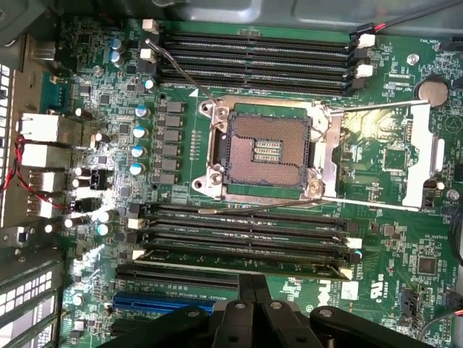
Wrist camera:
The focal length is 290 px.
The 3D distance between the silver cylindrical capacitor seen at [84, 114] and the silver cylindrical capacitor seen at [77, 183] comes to 4.9 centimeters.
